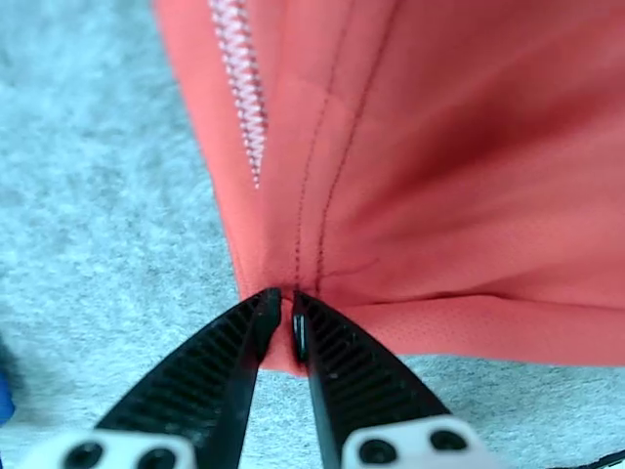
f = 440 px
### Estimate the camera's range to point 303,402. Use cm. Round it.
20

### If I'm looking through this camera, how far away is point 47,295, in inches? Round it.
6

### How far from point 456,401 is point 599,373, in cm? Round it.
7

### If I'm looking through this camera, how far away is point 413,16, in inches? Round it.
3

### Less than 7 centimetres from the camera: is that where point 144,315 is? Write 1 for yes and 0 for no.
0

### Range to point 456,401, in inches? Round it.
9

